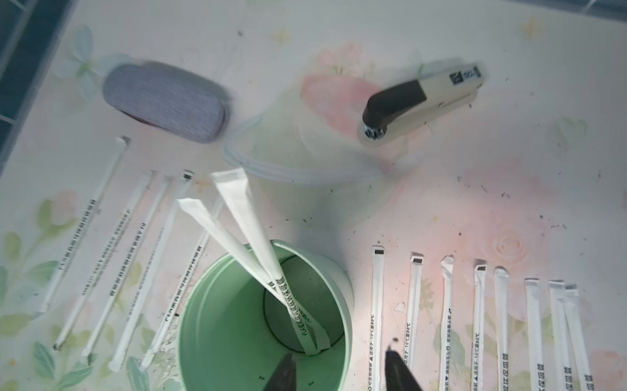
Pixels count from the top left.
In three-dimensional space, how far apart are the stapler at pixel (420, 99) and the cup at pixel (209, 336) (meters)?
0.287
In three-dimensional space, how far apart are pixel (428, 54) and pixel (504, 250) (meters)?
0.256
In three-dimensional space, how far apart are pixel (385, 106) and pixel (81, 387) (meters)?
0.468
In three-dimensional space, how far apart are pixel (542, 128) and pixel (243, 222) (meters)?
0.372
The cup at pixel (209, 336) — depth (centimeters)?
18.2
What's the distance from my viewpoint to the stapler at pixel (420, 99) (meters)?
0.279
